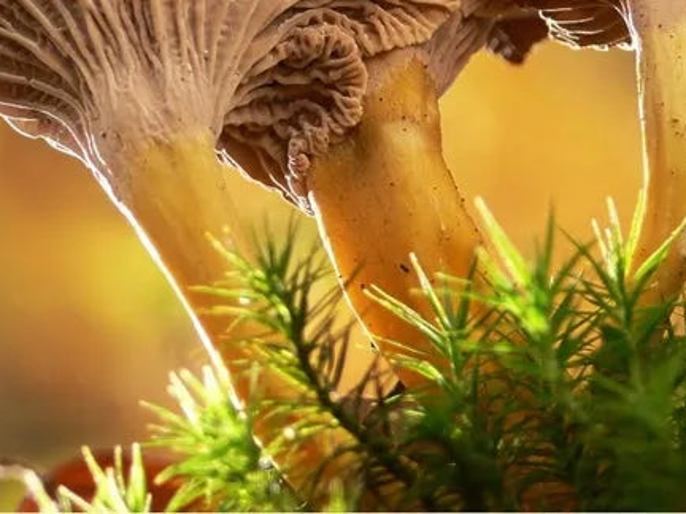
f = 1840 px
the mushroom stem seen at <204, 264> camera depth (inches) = 5.7
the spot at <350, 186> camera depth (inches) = 6.1
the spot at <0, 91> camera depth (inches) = 6.1
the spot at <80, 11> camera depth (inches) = 5.7
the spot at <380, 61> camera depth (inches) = 6.2
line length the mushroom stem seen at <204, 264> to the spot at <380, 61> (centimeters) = 2.5
